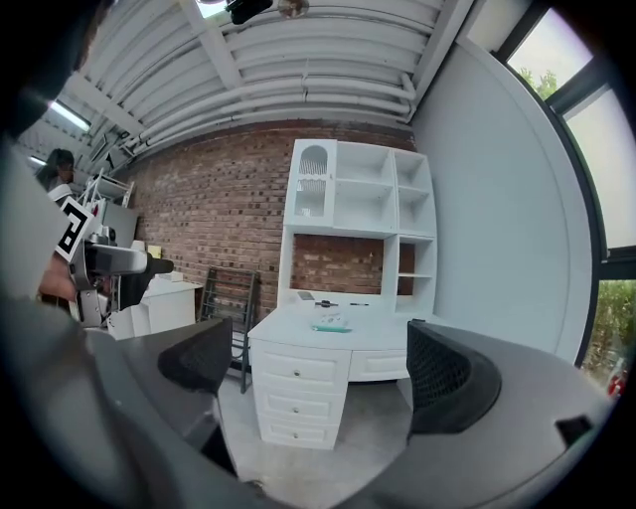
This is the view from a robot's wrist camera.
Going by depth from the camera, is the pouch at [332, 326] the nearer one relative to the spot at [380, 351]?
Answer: nope
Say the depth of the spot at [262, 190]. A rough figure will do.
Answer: roughly 1.26 m
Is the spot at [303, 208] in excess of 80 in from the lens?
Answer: nope
